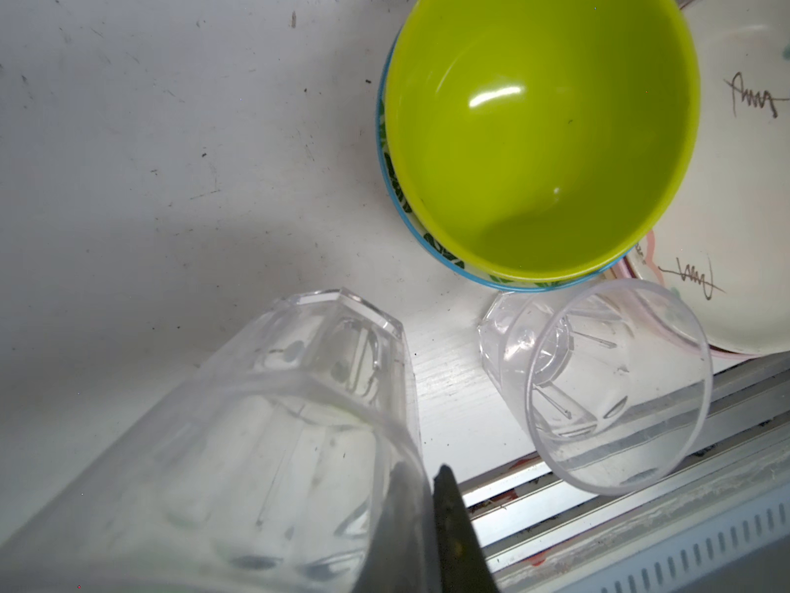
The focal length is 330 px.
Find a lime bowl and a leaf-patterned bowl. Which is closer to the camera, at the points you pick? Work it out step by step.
Lime bowl: pixel (538, 109), depth ≈ 14.9 cm
Leaf-patterned bowl: pixel (459, 266), depth ≈ 12.8 cm
Depths: 12.8 < 14.9
Closer to the camera: leaf-patterned bowl
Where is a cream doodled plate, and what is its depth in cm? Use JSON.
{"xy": [769, 243], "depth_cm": 21.3}
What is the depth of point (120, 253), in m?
0.19
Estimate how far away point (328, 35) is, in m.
0.19
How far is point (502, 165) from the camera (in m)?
0.16
